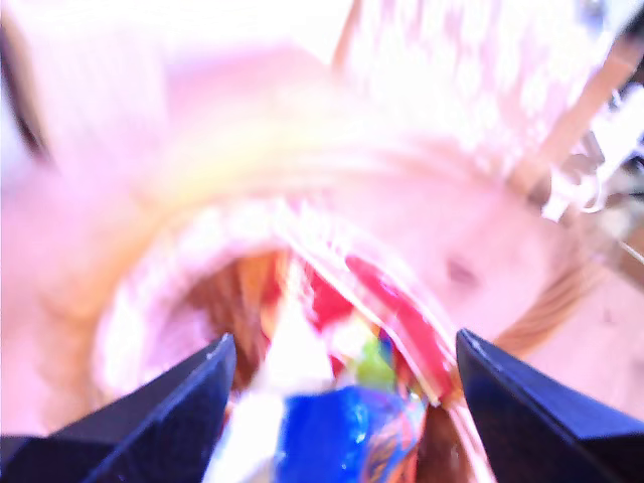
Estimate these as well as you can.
<question>Distance from camera to point (x=490, y=231): does it exceed 32 cm?</question>
<answer>Yep.</answer>
<question>Distance from camera to point (x=442, y=445): does it exceed 40 cm?</question>
<answer>Nope.</answer>
<question>Distance from camera to point (x=497, y=411): does it exceed 20 cm?</question>
<answer>Nope.</answer>
<question>Distance from camera to point (x=610, y=432): does it exceed 14 cm?</question>
<answer>Nope.</answer>
<question>Distance from camera to point (x=517, y=427): does it exceed 20 cm?</question>
<answer>Nope.</answer>
<question>Distance from camera to point (x=362, y=39): does it exceed 100 cm?</question>
<answer>Nope.</answer>
<question>distance point (x=497, y=411) and point (x=517, y=427)
I need it in centimeters. Reply in plain English.</question>
<answer>Around 0.9 cm, point to point.</answer>
